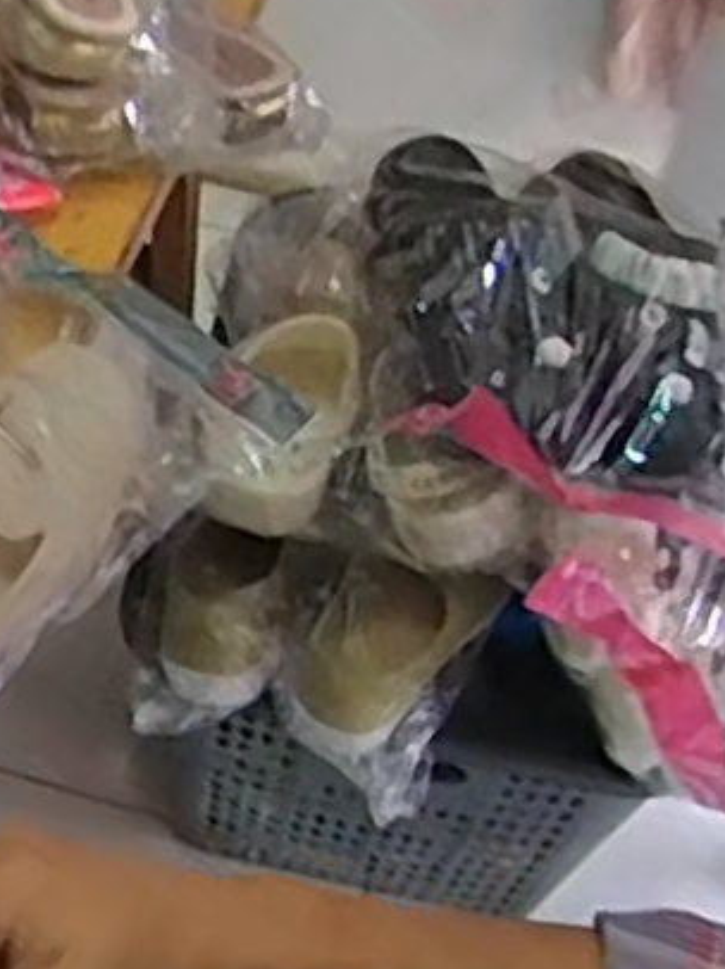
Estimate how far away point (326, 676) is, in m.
0.873
